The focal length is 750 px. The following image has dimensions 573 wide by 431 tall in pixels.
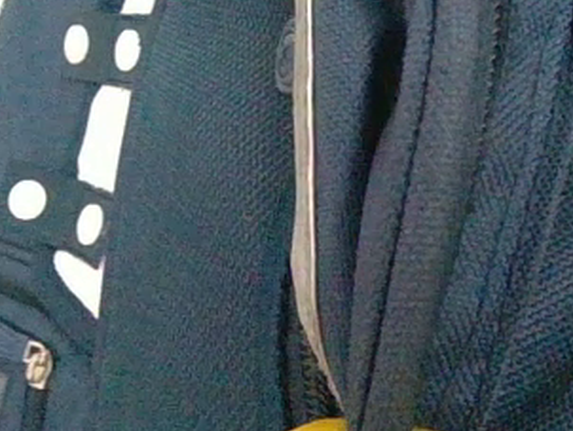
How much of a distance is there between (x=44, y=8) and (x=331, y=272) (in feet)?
0.807

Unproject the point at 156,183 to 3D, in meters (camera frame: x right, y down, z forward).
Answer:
(-0.024, -0.006, 0.144)

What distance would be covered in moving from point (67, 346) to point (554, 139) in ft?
0.710

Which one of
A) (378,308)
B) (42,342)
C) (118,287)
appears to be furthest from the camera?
(42,342)

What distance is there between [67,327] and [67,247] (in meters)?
0.028

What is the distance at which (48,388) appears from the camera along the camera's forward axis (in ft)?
0.894

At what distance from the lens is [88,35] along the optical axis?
274mm

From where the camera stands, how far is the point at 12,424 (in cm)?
27.6

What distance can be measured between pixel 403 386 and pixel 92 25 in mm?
234

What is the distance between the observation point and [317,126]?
88mm

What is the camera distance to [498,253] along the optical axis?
91 millimetres

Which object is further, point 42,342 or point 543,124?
point 42,342

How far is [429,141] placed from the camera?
2.71 inches

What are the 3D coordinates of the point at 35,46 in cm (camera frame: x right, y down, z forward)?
(-9.6, -6.5, 29.5)

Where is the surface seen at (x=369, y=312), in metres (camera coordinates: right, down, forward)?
(0.008, 0.010, 0.074)

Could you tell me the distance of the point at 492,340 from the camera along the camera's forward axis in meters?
0.091

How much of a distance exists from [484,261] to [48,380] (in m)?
0.217

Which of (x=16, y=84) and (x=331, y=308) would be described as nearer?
(x=331, y=308)

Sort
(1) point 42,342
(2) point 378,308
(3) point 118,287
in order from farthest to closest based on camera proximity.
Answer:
1. (1) point 42,342
2. (3) point 118,287
3. (2) point 378,308

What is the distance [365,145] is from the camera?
0.285 ft

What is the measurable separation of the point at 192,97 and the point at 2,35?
20.5 cm

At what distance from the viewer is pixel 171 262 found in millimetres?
139

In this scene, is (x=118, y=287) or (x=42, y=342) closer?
(x=118, y=287)
